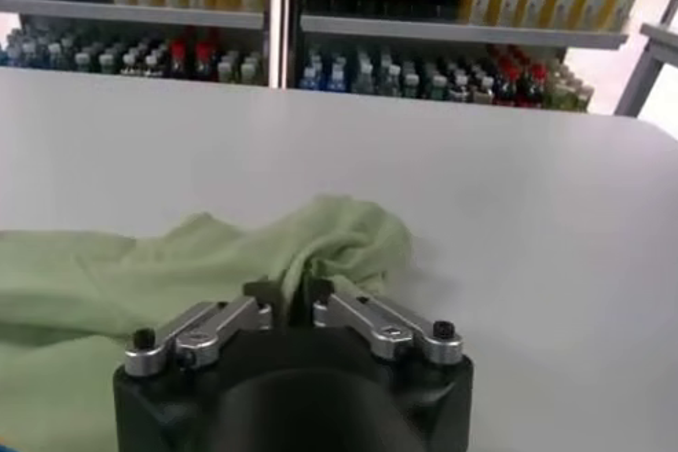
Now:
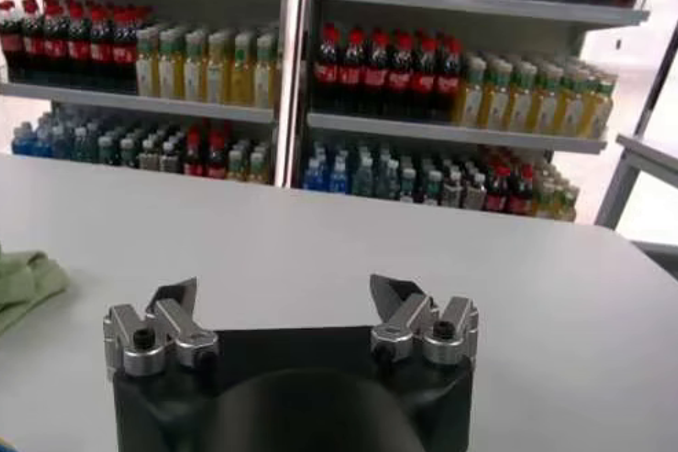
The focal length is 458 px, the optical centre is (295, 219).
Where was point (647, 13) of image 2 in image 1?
out of view
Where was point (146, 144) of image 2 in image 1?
[127, 60]
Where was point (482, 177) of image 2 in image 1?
[489, 81]
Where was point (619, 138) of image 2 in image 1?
[644, 28]
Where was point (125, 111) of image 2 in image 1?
[101, 23]
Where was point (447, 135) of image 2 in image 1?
[453, 34]
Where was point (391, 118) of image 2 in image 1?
[392, 18]
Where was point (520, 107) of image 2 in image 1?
out of view
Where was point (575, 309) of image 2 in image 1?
[611, 208]
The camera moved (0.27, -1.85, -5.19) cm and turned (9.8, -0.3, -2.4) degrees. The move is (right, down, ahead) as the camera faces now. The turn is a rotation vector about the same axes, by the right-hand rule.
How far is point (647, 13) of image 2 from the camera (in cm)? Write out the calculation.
Same point in image 1: out of view, so can't triangulate
Depth ≈ 121.1 cm
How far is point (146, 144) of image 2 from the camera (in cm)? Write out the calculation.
Same point in image 1: (127, 60)
Lens distortion: small
Corrected for the turn = (127, 60) rotated by (-9.8, 0.3, 2.4) degrees = (142, 137)
Disparity in y = 137 − 144 = -7 px, too small to triangulate
Depth ≈ 146.1 cm
